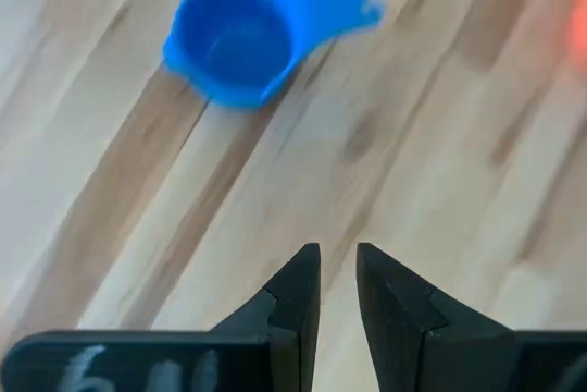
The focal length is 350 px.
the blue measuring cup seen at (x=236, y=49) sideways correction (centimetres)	left: 6
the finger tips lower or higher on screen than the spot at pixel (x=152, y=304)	higher
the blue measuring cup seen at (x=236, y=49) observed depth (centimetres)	26
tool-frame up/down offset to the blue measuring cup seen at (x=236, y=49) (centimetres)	up: 7
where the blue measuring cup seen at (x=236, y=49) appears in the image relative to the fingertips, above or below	above
